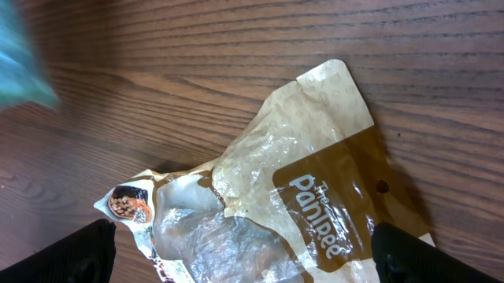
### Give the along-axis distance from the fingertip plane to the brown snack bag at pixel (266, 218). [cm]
approx. 5.3 centimetres

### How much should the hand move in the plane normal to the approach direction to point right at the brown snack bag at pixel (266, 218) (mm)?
right: 10 millimetres, down: 40 millimetres

